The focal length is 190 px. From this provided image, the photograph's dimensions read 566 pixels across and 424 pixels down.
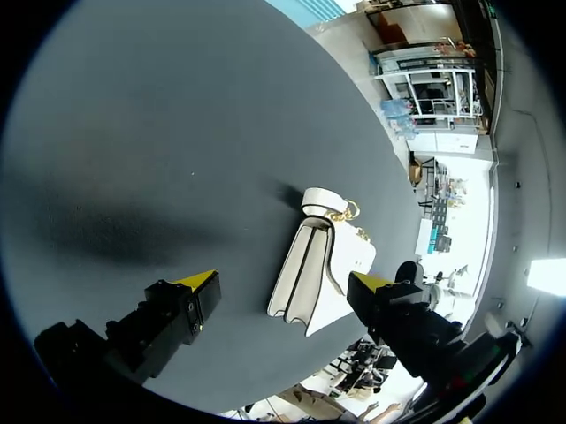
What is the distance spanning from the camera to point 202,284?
8.6cm

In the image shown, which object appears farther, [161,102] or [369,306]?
[161,102]

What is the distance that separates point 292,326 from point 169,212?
0.797ft

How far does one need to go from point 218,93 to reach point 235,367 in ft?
1.11

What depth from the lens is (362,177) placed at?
348 mm

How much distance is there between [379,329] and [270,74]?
25.4 centimetres

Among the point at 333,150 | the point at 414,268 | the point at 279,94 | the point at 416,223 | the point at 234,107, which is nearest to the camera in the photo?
the point at 234,107

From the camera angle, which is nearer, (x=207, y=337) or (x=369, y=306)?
(x=369, y=306)

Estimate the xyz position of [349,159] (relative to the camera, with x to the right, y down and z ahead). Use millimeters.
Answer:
(119, -91, 309)

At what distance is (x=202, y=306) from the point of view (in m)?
0.08

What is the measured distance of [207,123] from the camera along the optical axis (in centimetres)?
14.6

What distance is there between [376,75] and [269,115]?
3.64 m

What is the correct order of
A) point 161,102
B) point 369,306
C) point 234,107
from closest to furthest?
point 369,306 → point 161,102 → point 234,107

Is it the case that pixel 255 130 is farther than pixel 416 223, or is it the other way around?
pixel 416 223

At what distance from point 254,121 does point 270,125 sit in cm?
2.1

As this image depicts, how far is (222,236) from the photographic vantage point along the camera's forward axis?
17.0 cm

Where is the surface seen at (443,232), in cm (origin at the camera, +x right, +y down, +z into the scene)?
(441.1, 61.3, 370.4)

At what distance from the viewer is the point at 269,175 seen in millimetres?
199

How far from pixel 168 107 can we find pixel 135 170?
0.197 ft

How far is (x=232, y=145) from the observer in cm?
16.6

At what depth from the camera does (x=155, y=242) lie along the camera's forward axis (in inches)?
5.02

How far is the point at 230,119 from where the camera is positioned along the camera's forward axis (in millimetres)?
160

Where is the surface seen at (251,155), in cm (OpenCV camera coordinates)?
(-3.1, -5.6, 18.1)
